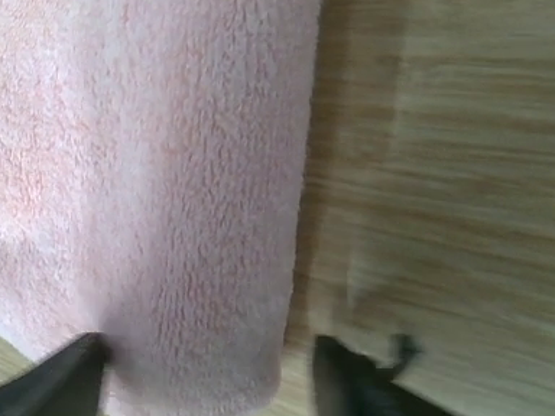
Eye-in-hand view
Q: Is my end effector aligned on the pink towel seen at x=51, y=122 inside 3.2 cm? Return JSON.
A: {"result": false}
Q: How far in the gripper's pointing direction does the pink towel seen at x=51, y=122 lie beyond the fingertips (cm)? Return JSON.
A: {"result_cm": 4.8}
